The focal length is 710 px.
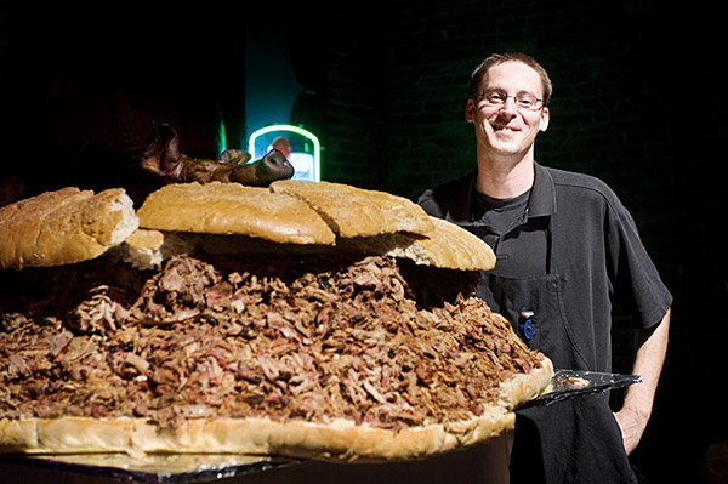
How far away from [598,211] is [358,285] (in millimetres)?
1426

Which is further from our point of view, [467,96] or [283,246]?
[467,96]

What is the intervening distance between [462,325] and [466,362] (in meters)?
0.19

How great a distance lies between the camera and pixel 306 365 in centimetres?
169

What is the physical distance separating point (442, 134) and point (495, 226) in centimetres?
415

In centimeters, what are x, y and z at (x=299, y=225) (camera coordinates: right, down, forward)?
(-16, -4, 178)

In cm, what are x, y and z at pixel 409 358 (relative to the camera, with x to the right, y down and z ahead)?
(11, 29, 177)

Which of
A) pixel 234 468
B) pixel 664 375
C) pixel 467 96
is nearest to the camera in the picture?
pixel 234 468

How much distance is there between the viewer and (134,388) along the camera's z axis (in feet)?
5.44

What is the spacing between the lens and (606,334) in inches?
114

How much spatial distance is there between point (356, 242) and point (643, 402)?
168 cm

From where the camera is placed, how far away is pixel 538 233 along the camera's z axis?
288 cm

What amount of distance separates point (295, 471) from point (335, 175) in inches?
208

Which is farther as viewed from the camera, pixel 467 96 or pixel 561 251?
pixel 467 96

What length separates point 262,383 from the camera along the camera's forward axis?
1.63 metres

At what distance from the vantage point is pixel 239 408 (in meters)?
1.59

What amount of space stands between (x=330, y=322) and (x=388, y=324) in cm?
15

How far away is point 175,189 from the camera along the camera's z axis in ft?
6.24

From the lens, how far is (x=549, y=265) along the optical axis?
2.83 metres

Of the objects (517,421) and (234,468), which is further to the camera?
(517,421)

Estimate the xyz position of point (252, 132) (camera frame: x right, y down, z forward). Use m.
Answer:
(-0.98, -0.97, 6.30)

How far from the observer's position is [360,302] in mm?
1868

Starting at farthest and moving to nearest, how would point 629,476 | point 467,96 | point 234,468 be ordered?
point 467,96 → point 629,476 → point 234,468
